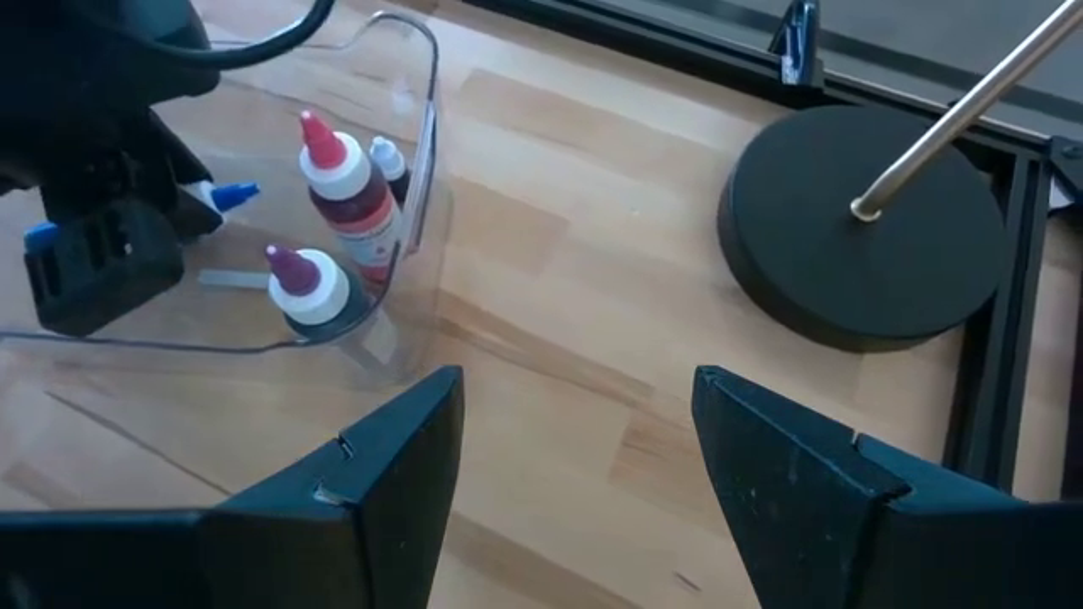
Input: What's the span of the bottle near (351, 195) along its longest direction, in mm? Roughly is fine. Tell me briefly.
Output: I'd guess 65 mm.
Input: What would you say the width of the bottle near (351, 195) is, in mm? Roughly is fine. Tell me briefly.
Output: 27 mm wide.
